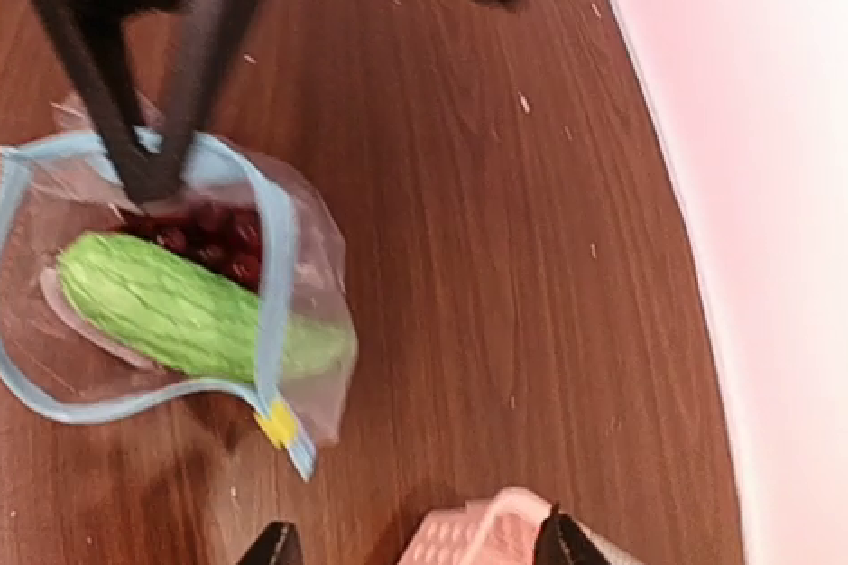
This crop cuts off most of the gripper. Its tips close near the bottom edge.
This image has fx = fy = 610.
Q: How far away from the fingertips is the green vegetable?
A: 156 mm
